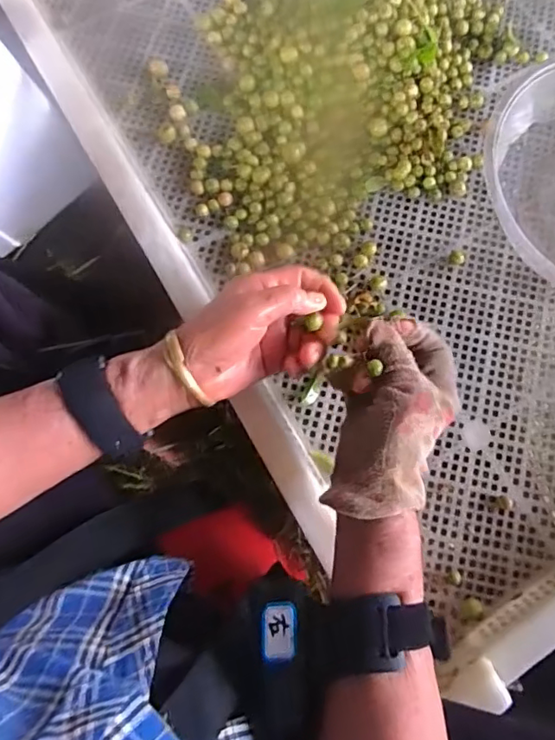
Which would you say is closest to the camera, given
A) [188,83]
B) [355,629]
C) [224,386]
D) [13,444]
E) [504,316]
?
[355,629]

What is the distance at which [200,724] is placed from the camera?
0.282m

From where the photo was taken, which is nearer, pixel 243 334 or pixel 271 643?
pixel 271 643

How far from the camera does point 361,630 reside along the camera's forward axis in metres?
0.286

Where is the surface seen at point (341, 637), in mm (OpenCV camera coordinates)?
(37, 142, 291)

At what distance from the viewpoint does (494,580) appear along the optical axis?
1.305 feet

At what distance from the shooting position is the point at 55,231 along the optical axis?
1.960ft

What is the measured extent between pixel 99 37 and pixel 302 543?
1.855ft

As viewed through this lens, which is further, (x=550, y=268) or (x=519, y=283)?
(x=519, y=283)

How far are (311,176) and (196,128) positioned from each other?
13.3 cm

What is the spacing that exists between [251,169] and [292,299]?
0.197m

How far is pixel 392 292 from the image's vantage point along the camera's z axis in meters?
0.458

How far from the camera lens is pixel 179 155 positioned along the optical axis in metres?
0.517

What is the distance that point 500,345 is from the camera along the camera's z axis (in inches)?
17.12

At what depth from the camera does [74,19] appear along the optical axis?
1.878 feet

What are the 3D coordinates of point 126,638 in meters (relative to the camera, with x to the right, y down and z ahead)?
(-0.074, 0.138, 0.301)

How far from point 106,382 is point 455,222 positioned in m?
0.328

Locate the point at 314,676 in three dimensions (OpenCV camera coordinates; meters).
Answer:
(0.023, 0.162, 0.293)

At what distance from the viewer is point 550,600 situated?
0.357 metres

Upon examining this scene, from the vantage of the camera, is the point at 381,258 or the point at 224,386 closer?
the point at 224,386

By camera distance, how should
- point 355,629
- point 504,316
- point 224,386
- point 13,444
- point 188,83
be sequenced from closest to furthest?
point 355,629, point 13,444, point 224,386, point 504,316, point 188,83

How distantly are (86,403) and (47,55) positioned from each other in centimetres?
37.7

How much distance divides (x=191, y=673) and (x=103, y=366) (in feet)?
0.591
